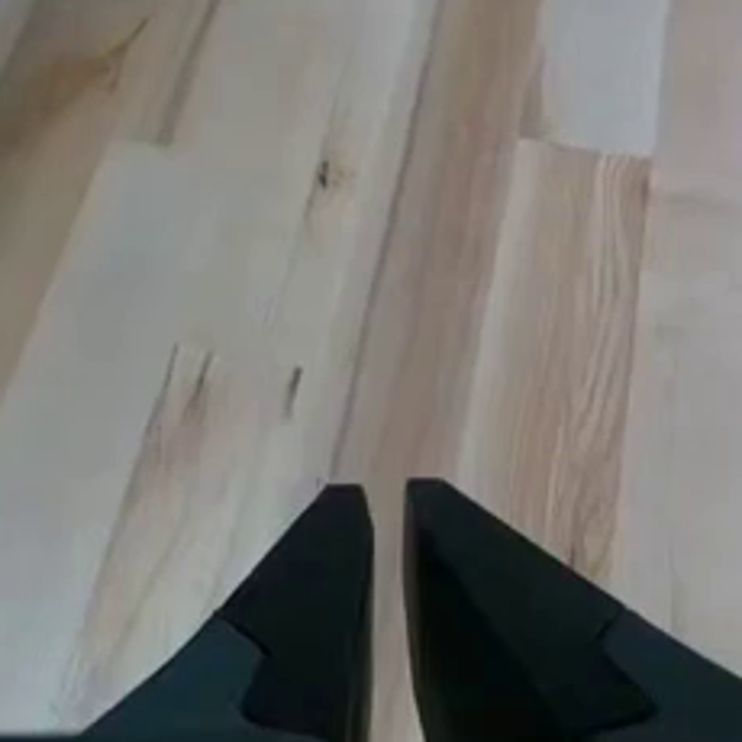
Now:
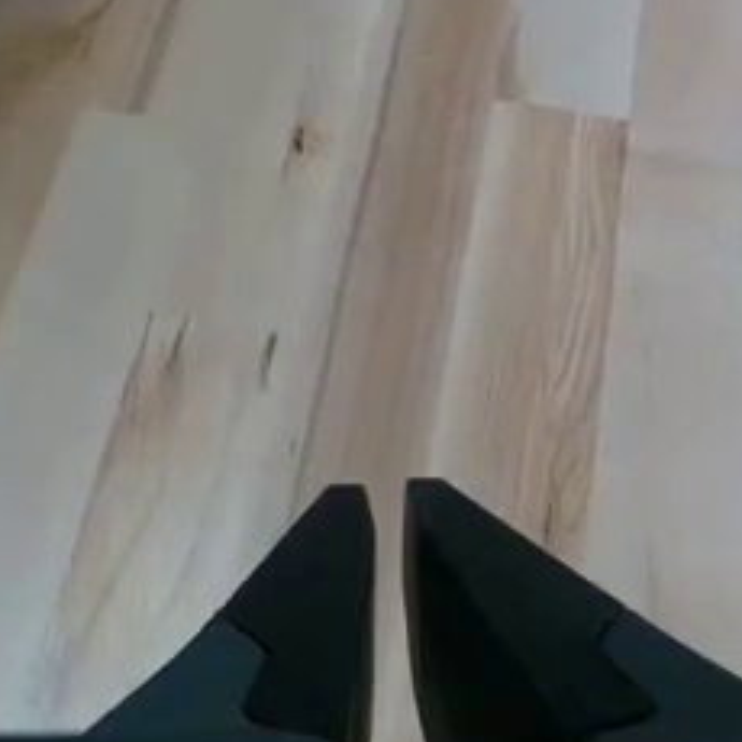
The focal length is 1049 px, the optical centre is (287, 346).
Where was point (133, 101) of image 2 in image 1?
[160, 132]
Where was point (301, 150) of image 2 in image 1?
[326, 185]
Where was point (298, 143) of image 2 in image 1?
[323, 178]
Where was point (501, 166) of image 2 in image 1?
[525, 204]
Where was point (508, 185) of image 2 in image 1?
[532, 224]
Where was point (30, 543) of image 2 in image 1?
[53, 574]
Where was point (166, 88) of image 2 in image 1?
[192, 121]
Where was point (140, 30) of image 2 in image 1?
[167, 63]
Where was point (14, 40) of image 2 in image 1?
[42, 70]
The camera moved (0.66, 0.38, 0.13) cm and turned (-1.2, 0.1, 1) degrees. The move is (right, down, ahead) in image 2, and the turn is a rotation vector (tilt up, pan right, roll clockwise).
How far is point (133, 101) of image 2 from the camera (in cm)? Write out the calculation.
Match in image 1: (160, 132)
Lens distortion: small
With the camera's turn undone = (160, 132) rotated by (1.2, -0.1, -1) degrees = (154, 111)
Parallax in x = 154 − 133 = 21 px
Pixels from centre = 154 − 287 = -133 px
Depth = (focal length × move right − pixels from centre × move ahead) / parallax = (1049 × 0.66 − (-133) × 0.13) / 21 = (692.34 − (-17.29)) / 21 = 709.63 / 21 = 33.8 cm
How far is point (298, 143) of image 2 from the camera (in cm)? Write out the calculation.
Match in image 1: (323, 178)
Lens distortion: small
With the camera's turn undone = (323, 178) rotated by (1.2, -0.1, -1) degrees = (318, 155)
Parallax in x = 318 − 298 = 20 px
Pixels from centre = 318 − 287 = 31 px
Depth = (focal length × move right − pixels from centre × move ahead) / parallax = (1049 × 0.66 − 31 × 0.13) / 20 = (692.34 − 4.03) / 20 = 688.31 / 20 = 34.4 cm
